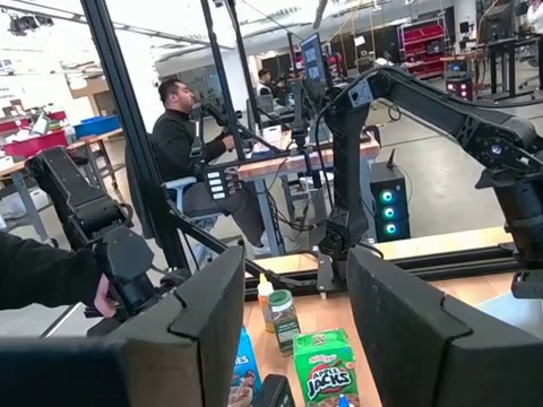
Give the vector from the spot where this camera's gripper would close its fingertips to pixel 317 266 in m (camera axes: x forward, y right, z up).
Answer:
(0.795, 0.103, -0.136)

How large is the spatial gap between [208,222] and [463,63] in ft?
16.183

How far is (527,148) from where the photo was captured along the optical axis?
461 millimetres

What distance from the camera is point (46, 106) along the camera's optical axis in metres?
4.841

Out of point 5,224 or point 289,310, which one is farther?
point 5,224

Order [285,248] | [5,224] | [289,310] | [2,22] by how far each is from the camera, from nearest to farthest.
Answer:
1. [289,310]
2. [285,248]
3. [5,224]
4. [2,22]

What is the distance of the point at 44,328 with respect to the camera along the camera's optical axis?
250.7 cm

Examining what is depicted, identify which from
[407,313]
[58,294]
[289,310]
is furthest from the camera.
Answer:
[289,310]

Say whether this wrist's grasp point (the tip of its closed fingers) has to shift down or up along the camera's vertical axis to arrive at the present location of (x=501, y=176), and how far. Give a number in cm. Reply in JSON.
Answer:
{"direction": "up", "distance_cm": 5.3}

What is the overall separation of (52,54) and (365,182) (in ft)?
15.643

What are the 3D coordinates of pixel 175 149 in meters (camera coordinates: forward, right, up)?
(2.394, -0.625, 0.351)

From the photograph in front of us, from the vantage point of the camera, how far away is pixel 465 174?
353.9 centimetres

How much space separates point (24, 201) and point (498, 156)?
3.934 meters

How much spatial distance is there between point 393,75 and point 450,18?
19.425ft

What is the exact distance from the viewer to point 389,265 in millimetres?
91

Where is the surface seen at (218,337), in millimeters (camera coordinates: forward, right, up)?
(74, -11, -27)

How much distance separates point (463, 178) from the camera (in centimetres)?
346.4

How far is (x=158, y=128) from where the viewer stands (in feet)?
8.034

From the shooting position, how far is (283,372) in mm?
608

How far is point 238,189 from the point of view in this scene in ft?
7.355

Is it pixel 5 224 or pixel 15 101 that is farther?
pixel 15 101

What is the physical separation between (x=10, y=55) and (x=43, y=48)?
395 millimetres

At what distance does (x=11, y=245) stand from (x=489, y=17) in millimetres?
6393

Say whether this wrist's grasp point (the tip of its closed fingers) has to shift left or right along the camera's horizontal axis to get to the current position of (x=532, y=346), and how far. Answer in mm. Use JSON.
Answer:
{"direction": "right", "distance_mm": 22}

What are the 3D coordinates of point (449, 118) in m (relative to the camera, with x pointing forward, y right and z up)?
(0.511, 0.247, 0.118)

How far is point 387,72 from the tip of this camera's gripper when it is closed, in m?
0.528

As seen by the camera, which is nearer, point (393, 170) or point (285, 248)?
point (285, 248)
